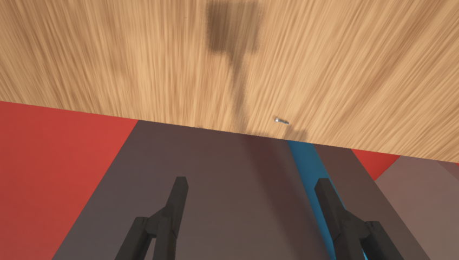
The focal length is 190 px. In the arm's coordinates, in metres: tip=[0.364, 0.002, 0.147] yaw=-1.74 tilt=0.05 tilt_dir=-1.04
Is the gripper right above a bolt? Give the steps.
Bolt: at (280, 121)
Where the gripper would land: (242, 110)
Gap right in the picture ≈ 0.044 m
Gap up in the picture ≈ -0.012 m
Picture right, in the arm's axes = (cos(yaw), sin(yaw)) = (cos(-1.74), sin(-1.74)) = (-0.168, -0.986)
Picture up, in the arm's axes = (-sin(yaw), cos(yaw)) = (0.986, -0.168)
Move = gap right · picture right + gap up · picture up = 0.044 · (-0.168, -0.986) + (-0.012) · (0.986, -0.168) = (-0.019, -0.041) m
Goal = tip + move = (0.364, 0.002) + (-0.019, -0.041) = (0.345, -0.039) m
Distance to move = √((-0.019)² + (-0.041)²) = 0.045 m
Lined up (within 0.02 m)? 0.045 ≥ 0.02, so no
